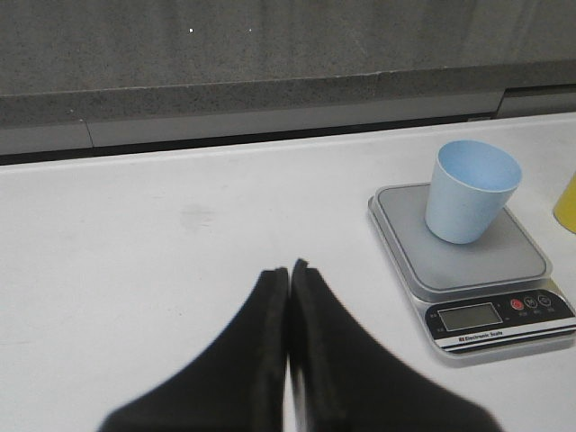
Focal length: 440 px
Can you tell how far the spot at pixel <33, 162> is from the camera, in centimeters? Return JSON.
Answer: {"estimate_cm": 57.2}
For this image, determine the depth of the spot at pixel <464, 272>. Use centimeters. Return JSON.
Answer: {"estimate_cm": 41.9}
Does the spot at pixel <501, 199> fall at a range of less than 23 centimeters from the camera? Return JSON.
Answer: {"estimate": false}
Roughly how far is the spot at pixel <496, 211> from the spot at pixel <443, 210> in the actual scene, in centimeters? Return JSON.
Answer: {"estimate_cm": 4.5}
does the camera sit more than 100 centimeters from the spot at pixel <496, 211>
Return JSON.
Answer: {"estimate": false}
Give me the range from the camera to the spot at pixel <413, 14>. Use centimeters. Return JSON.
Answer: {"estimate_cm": 74.2}
